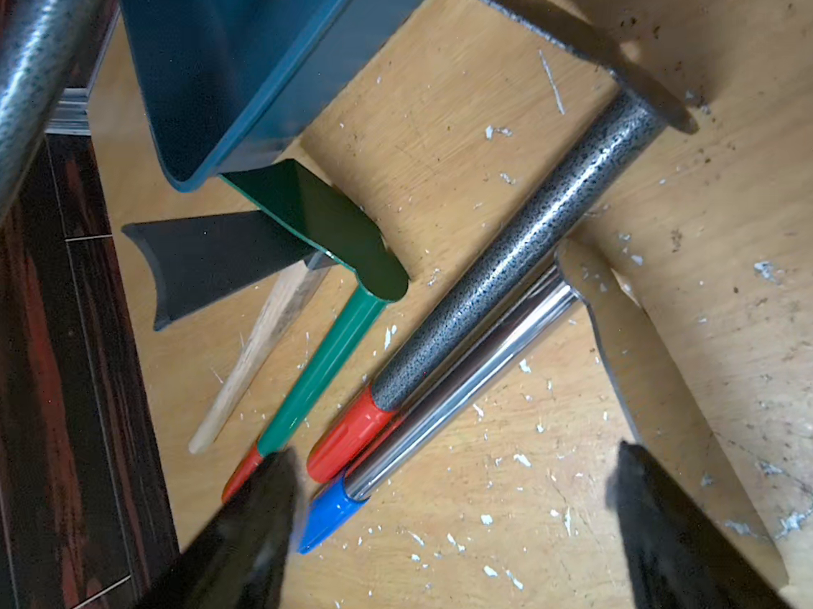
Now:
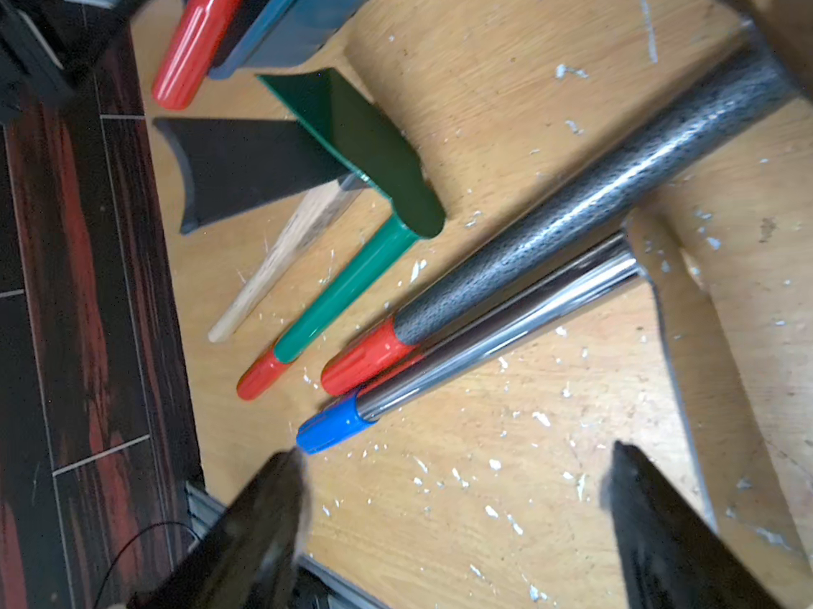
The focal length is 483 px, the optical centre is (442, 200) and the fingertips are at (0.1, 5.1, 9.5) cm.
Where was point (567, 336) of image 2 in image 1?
[531, 371]
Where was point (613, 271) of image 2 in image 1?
[555, 299]
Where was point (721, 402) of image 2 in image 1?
[672, 405]
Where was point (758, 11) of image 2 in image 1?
[630, 62]
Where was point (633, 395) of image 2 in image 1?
[597, 416]
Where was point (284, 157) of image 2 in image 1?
[251, 246]
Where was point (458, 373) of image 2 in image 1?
[439, 430]
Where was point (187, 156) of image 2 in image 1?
[156, 256]
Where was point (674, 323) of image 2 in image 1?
[618, 339]
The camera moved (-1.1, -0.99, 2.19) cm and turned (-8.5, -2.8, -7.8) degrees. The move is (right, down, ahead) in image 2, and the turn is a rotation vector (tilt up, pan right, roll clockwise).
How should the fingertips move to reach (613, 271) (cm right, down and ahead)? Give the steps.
In image 1: (555, 299)
Lens distortion: small
Corrected for the turn = (555, 299) rotated by (8.5, 2.8, 7.8) degrees = (568, 243)
Shift in x = 568 - 613 = -45 px
Pixels from centre = 568 - 442 = 126 px
Depth = (focal length × move right - pixels from centre × move ahead) / shift = (483 × (-1.1) - 126 × 2.19) / (-45) = (-531.3 - 275.94) / (-45) = -807.24 / (-45) = 17.9 cm
Right of the camera = (x - centre x) × depth / focal length = (613 - 442) × 17.9 / 483 = 6.3 cm
Down from the camera = (y - centre y) × depth / focal length = (271 - 200) × 17.9 / 483 = 2.6 cm
From the fingertips = (right, down, depth) - fingertips = (6.3, 2.6, 17.9) - (0.1, 5.1, 9.5) = (6.2, -2.5, 8.4) cm
Would the fingertips close on that exact spot? no
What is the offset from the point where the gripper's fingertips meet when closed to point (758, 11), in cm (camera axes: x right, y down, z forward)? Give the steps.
In image 1: (630, 62)
Lens distortion: small
Corrected for the turn = (630, 62) rotated by (8.5, 2.8, 7.8) degrees = (692, 8)
Shift in x = 692 - 758 = -66 px
Pixels from centre = 692 - 442 = 250 px
Depth = (focal length × move right - pixels from centre × move ahead) / shift = (483 × (-1.1) - 250 × 2.19) / (-66) = (-531.3 - 547.5) / (-66) = -1078.8 / (-66) = 16.3 cm
Right of the camera ≈ 10.6 cm
Down from the camera ≈ -6.0 cm
From the fingertips = (right, down, depth) - fingertips = (10.6, -6.0, 16.3) - (0.1, 5.1, 9.5) = (10.5, -11.1, 6.8) cm
Would the fingertips close on that exact spot? no
